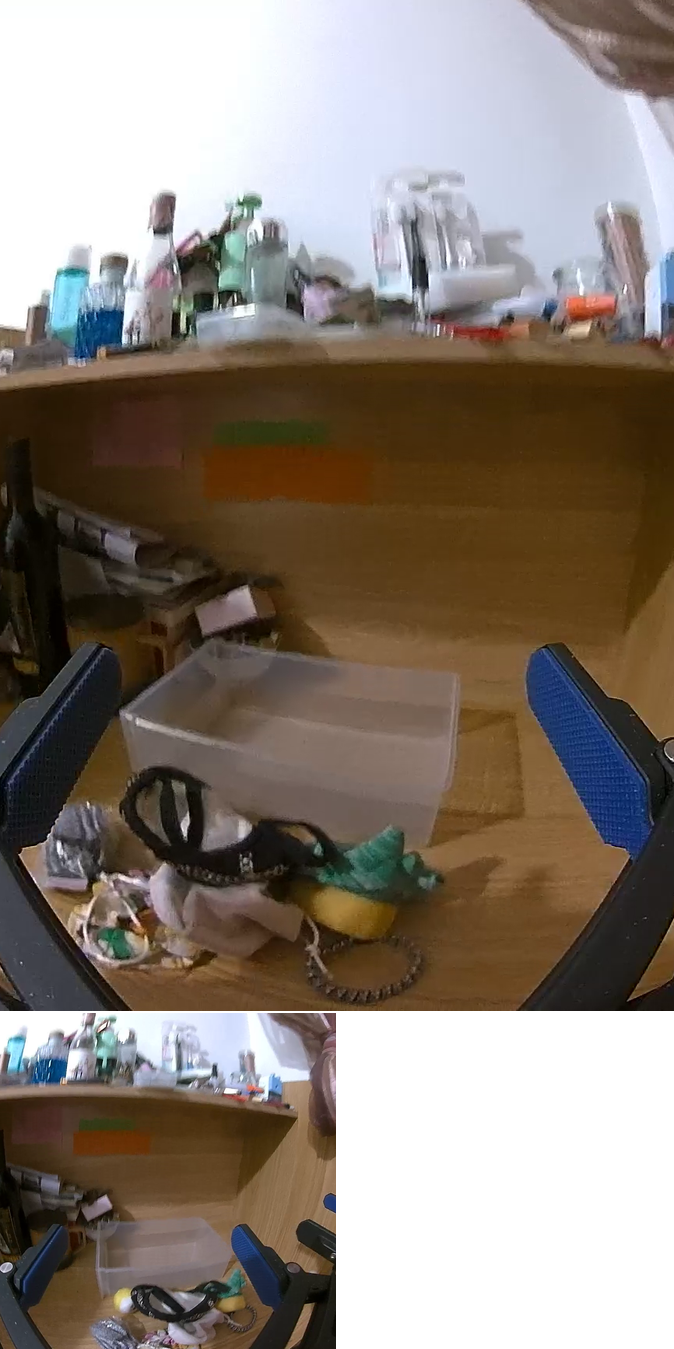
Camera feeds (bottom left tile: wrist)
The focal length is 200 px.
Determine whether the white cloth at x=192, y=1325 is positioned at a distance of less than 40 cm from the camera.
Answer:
yes
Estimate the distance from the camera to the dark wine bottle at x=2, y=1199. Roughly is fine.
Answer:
23 cm
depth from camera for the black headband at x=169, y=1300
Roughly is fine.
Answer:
23 cm
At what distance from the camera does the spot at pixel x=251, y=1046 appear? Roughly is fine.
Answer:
55 cm
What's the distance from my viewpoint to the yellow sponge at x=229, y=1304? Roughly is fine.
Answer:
26 cm
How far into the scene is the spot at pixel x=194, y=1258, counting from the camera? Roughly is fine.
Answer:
44 cm
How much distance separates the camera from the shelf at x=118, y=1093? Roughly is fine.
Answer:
26 cm
